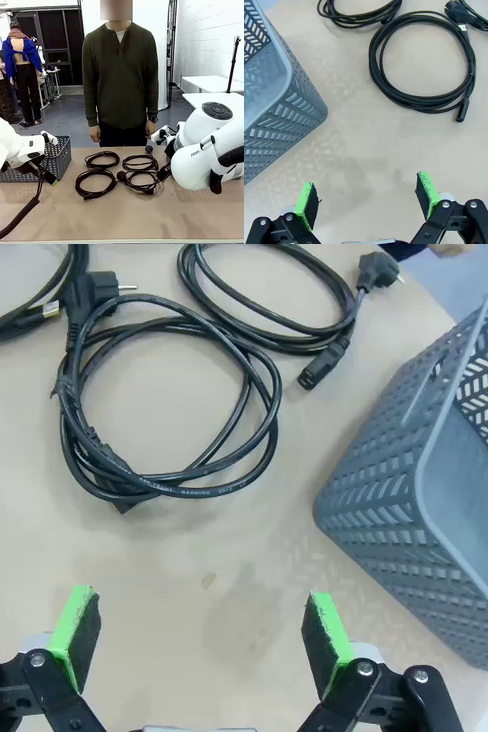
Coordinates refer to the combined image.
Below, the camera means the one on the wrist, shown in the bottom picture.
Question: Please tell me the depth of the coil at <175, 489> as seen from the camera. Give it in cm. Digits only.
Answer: 21.8

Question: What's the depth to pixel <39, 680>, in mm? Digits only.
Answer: 74

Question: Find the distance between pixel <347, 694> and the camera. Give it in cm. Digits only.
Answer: 7.8

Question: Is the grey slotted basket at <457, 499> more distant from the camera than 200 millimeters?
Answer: Yes.

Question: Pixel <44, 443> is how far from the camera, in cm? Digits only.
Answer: 23.0

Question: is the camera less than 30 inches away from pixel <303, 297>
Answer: Yes.

